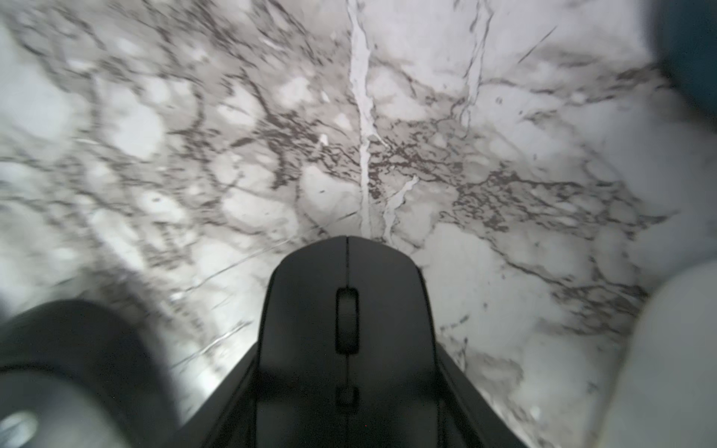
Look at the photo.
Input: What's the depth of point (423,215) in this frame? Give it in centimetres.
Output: ~10.6 centimeters
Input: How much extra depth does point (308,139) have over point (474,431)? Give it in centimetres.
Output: ~4.7 centimeters
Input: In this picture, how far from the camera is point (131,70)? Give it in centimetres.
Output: ~10.9 centimeters
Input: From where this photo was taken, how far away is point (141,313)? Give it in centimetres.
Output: ~10.5 centimeters
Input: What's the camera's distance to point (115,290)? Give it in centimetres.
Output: ~10.5 centimeters
